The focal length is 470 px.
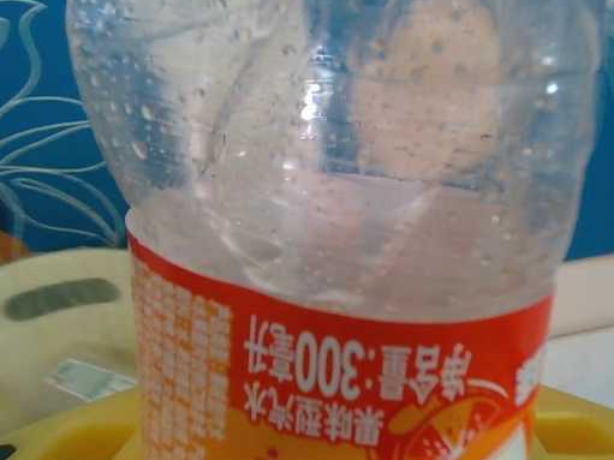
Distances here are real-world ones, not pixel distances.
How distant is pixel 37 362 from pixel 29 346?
0.051 feet

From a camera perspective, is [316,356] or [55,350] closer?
[316,356]

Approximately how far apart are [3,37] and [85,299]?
203mm

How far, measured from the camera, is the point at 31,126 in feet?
1.232

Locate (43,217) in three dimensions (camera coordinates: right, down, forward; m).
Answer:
(-0.233, -0.011, 0.427)

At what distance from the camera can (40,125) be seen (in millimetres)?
375

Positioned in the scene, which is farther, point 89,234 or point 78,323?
point 89,234

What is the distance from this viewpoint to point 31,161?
1.291 ft

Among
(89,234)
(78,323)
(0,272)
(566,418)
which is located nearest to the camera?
(566,418)

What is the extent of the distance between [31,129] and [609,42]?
477mm

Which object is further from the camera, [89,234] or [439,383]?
[89,234]

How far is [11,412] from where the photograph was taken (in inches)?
15.40

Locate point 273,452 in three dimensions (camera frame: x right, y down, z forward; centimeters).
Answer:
(-0.2, 1.5, 3.3)

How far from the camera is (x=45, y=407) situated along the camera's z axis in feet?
1.305

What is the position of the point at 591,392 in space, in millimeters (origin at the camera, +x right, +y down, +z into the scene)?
(332, 189, 537)

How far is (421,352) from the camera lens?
31 millimetres

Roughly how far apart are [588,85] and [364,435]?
456 millimetres

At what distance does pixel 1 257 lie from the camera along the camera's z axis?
1.466 feet

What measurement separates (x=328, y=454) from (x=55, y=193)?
1.446 feet

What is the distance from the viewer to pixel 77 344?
40.6 centimetres

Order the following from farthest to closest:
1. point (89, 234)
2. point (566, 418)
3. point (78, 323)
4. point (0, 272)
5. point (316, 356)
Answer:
point (89, 234) > point (78, 323) > point (0, 272) > point (566, 418) > point (316, 356)

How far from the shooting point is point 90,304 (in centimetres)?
39.6

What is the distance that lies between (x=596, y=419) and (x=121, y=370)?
381mm
